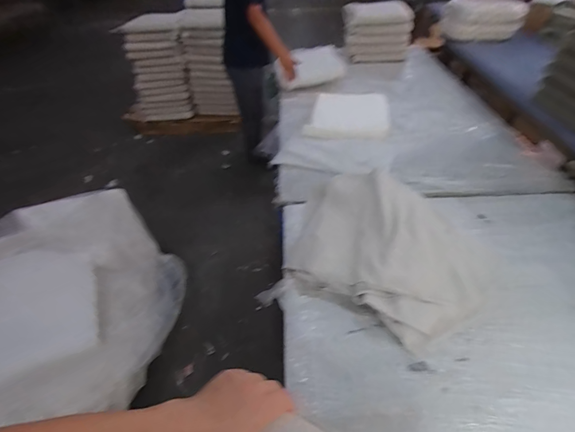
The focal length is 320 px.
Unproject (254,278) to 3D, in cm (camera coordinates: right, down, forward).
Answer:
(-18.3, 35.0, 179.6)

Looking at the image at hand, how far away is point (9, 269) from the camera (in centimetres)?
130.5

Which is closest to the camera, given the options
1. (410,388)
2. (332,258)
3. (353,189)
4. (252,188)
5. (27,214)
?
(410,388)

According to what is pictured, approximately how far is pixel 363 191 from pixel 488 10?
1.850m

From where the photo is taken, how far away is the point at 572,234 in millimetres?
1136

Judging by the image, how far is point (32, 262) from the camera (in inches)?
52.17

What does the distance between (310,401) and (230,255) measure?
125.0 cm

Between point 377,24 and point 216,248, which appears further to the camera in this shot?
point 377,24

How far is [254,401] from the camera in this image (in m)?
0.401

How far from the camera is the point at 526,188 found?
135.9 cm

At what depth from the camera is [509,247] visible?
3.555ft

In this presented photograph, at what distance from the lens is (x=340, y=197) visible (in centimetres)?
115.4

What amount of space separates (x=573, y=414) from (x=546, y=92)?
1.409 metres

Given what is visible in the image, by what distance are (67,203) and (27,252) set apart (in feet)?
1.039

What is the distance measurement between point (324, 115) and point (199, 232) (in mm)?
1075

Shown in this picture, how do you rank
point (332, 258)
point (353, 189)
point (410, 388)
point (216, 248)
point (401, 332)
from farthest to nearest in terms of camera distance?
point (216, 248) > point (353, 189) > point (332, 258) > point (401, 332) > point (410, 388)

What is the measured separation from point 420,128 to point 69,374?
6.157ft

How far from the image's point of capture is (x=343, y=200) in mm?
1143

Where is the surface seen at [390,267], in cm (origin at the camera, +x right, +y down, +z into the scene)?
(30.8, 15.4, 95.1)

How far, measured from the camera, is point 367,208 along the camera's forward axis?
3.521 ft

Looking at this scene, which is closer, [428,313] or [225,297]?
[428,313]

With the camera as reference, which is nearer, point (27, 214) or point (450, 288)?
point (450, 288)

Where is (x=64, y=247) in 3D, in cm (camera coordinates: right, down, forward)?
(-104.2, 14.6, 149.4)
